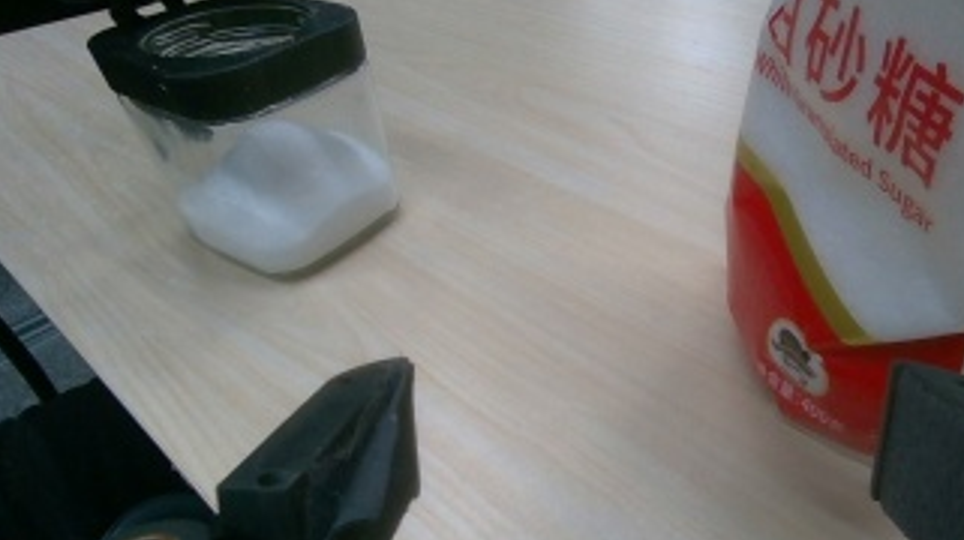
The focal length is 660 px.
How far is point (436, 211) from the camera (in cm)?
29.4
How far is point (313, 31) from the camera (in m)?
0.22
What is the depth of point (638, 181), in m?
0.31
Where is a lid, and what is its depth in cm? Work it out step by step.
Pixel: (175, 70)
Edges: (107, 77), (359, 35)
Apparent size = √((359 - 107)² + (77 - 35)²) = 255 px
True size ≈ 8.4 cm
Depth = focal length · true size / apparent size = 660 · 8.4 / 255 = 21.7 cm
